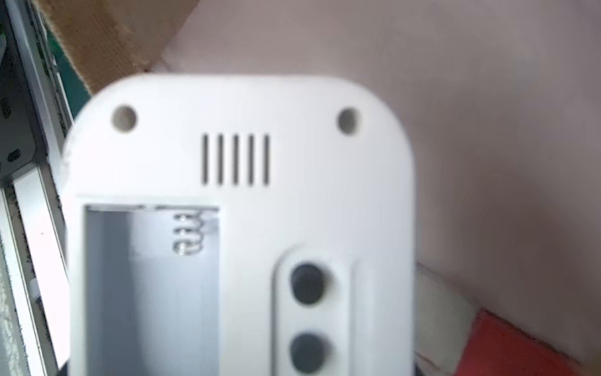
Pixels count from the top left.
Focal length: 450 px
Guess how far the surface at (311, 97) is from the lens. I need it in cm. Reply in plain English. 6.7 centimetres or so.
Tell me the distance between the camera and the surface at (294, 372). I need it in cm. Reply in plain English. Around 6.8 centimetres.
please estimate depth for the surface at (460, 25)
I need it in cm. Reply in plain English. 23.5 centimetres from the camera.
Is the surface at (148, 175) less than 3 centimetres away from where the picture was taken? True or false? false
In this image, is the surface at (413, 225) over 5.2 centimetres away from the camera? True or false? true
depth of the surface at (197, 172)
I need it in cm. Reply in plain English. I'd estimate 6.5 centimetres.
How much distance separates the camera from the surface at (280, 247), in cm? Reply in plain English. It's about 6.7 centimetres away.
